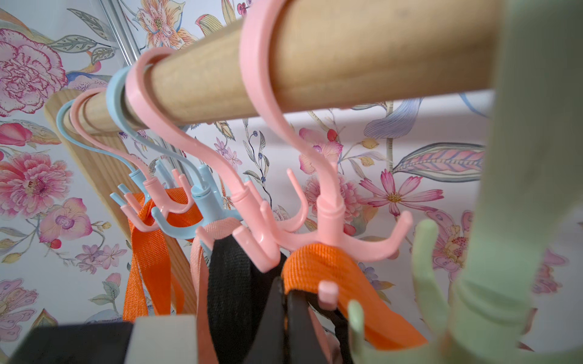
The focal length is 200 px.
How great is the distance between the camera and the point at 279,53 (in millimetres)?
50

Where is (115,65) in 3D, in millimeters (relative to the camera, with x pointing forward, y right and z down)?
(526, -437, -264)

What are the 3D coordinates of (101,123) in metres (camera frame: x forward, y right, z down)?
(0.140, -0.126, -0.033)

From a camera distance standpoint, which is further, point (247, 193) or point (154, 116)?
point (247, 193)

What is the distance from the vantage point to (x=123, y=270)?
57.7 centimetres

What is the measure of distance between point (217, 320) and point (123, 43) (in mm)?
669

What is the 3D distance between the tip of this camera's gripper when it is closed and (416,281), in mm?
62

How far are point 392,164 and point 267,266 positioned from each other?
0.838 ft

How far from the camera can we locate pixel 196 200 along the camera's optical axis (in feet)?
0.505

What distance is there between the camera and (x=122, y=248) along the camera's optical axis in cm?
57.1

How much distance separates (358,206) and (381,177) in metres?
0.069

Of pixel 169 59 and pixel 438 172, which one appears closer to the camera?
pixel 169 59

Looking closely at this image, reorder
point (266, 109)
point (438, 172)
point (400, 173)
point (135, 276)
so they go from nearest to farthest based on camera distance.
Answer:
1. point (266, 109)
2. point (135, 276)
3. point (438, 172)
4. point (400, 173)

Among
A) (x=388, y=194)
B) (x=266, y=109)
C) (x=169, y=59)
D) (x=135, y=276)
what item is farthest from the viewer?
(x=388, y=194)

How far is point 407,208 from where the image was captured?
310 mm

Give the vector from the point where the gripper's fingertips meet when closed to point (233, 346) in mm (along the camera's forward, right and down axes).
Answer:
(32, -33, 50)

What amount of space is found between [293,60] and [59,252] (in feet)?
2.323

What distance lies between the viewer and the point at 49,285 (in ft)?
1.537

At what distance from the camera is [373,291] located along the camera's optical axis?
10.0 cm

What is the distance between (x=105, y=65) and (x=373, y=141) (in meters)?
0.654

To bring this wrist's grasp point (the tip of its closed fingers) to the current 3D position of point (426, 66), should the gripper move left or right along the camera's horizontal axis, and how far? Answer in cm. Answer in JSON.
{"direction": "right", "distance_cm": 2.8}

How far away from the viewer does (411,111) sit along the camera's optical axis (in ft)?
0.829

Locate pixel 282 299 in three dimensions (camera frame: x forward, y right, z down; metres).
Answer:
(0.079, -0.001, 0.045)

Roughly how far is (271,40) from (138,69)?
0.070 metres

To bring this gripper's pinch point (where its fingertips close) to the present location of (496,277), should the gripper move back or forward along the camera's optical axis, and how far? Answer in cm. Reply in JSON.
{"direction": "back", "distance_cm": 4.0}

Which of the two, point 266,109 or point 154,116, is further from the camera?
point 154,116

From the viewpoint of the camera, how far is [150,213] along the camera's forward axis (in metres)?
0.184
